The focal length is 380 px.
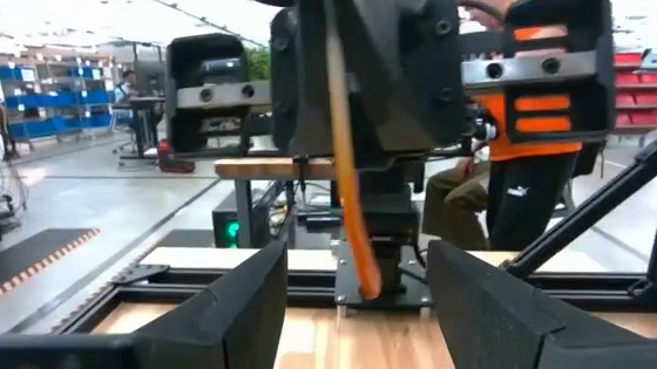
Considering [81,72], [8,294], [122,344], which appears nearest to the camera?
[122,344]

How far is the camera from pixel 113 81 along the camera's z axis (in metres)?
5.21

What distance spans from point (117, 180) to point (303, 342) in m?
4.73

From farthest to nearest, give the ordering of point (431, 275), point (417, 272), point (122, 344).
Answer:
point (417, 272) > point (431, 275) > point (122, 344)

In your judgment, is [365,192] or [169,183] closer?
[365,192]

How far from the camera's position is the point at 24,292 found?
2119 mm

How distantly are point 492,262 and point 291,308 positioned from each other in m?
0.33

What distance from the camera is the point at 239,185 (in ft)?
5.25

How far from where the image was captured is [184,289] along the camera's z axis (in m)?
0.52

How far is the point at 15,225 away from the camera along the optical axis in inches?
121.87

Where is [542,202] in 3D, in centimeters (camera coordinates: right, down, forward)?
(78.3, 6.4, 138.3)

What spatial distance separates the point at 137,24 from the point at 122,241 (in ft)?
11.58

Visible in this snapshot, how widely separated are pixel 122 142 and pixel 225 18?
2.37 metres

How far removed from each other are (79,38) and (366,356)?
19.357 ft

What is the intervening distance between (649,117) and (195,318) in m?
6.95

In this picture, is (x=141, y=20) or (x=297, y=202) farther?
(x=141, y=20)

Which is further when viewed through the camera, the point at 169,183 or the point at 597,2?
the point at 169,183

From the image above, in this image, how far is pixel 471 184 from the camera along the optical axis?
203.7 centimetres

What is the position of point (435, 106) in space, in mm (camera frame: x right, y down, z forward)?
(39, -28, 137)

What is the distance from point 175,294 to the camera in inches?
20.33

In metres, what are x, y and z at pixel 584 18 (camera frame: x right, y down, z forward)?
(0.098, -0.064, 0.145)

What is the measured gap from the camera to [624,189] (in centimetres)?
44.8

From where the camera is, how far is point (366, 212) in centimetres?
46.2
